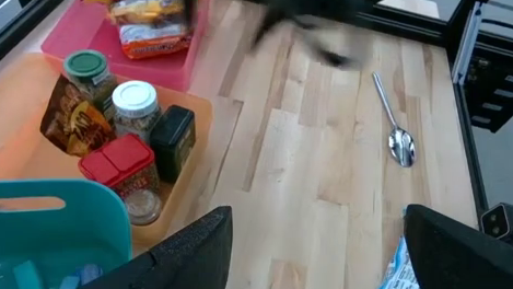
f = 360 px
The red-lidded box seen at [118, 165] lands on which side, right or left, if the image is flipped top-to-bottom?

Left

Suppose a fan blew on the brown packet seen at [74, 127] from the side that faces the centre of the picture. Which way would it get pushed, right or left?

Left

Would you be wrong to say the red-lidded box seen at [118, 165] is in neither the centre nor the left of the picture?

Yes

